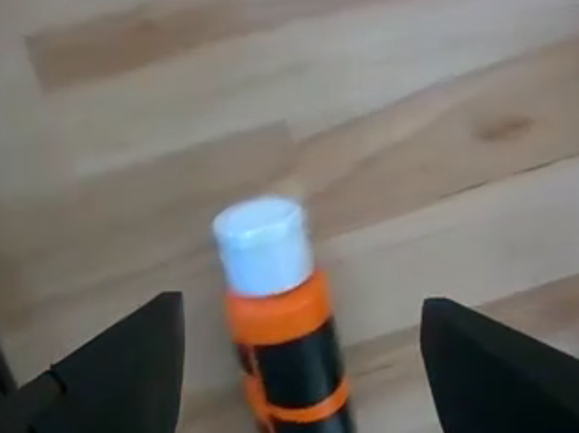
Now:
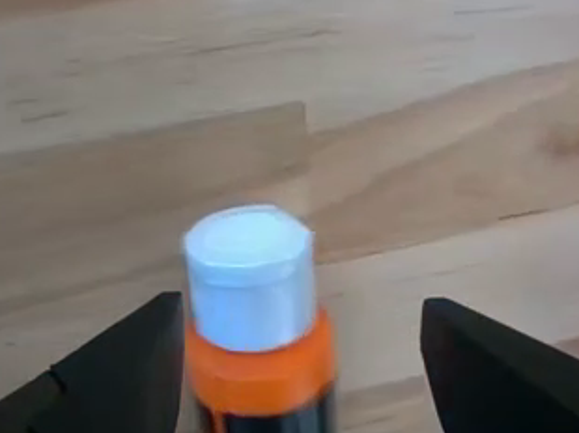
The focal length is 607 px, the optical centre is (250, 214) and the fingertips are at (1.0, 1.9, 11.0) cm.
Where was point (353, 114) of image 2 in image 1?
[325, 124]
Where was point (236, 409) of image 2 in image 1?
[262, 340]
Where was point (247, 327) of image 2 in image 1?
[262, 276]
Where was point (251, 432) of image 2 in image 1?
[275, 358]
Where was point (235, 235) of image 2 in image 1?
[248, 215]
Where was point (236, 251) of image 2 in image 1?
[249, 223]
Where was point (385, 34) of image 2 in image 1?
[340, 65]
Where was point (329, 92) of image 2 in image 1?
[304, 110]
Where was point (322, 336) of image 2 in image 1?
[320, 281]
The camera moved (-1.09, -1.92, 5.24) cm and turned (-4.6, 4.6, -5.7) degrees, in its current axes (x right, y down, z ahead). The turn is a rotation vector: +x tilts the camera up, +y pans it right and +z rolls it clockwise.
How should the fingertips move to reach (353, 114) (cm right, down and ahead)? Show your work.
Same point in image 1: (325, 124)
Lens distortion: small
Without the rotation = (325, 124) rotated by (4.6, -4.6, 5.7) degrees = (288, 80)
Disparity in x = 288 - 353 = -65 px
Pixels from centre = 288 - 250 = 38 px
Depth = (focal length * move right - pixels from centre * move ahead) / disparity = (607 * (-1.09) - 38 * 5.24) / (-65) = (-661.63 - 199.12) / (-65) = -860.75 / (-65) = 13.2 cm
Right of the camera = (x - centre x) * depth / focal length = (353 - 250) * 13.2 / 607 = 2.2 cm
Down from the camera = (y - centre y) * depth / focal length = (114 - 214) * 13.2 / 607 = -2.2 cm
From the fingertips = (right, down, depth) - fingertips = (2.2, -2.2, 13.2) - (1.0, 1.9, 11.0) = (1.2, -4.1, 2.2) cm
Is that point where the fingertips would close? no
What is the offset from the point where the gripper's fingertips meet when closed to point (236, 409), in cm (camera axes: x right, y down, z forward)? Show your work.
Same point in image 1: (262, 340)
Lens distortion: small
Without the rotation = (262, 340) rotated by (4.6, -4.6, 5.7) degrees = (203, 288)
Disparity in y = 288 - 409 = -121 px
Pixels from centre = 288 - 214 = 74 px
Depth = (focal length * move down - pixels from centre * move ahead) / disparity = (607 * (-1.92) - 74 * 5.24) / (-121) = (-1165.44 - 387.76) / (-121) = -1553.2 / (-121) = 12.8 cm
Right of the camera = (x - centre x) * depth / focal length = (236 - 250) * 12.8 / 607 = -0.3 cm
Down from the camera = (y - centre y) * depth / focal length = (409 - 214) * 12.8 / 607 = 4.1 cm
From the fingertips = (right, down, depth) - fingertips = (-0.3, 4.1, 12.8) - (1.0, 1.9, 11.0) = (-1.3, 2.2, 1.8) cm
Is that point where the fingertips would close? no
